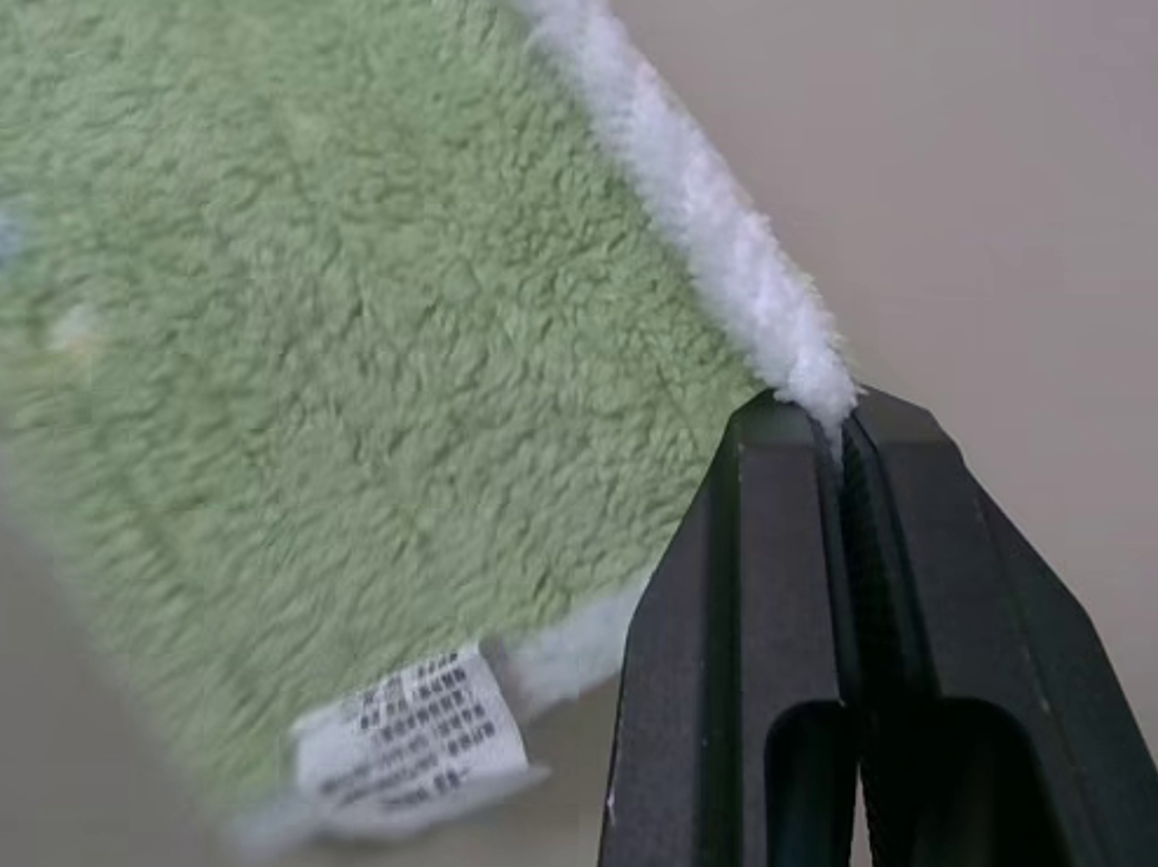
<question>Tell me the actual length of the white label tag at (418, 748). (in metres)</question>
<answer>Somewhere around 0.024 metres.</answer>
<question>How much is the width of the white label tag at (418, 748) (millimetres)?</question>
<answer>I'd say 16 millimetres.</answer>
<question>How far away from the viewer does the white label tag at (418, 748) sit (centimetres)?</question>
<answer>I'd say 9.7 centimetres.</answer>
